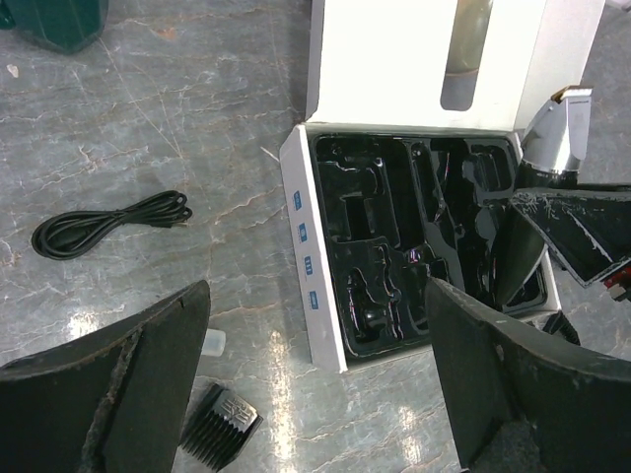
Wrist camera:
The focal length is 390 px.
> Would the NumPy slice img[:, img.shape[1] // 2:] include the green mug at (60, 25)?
no
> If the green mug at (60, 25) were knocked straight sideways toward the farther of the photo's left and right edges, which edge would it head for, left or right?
right
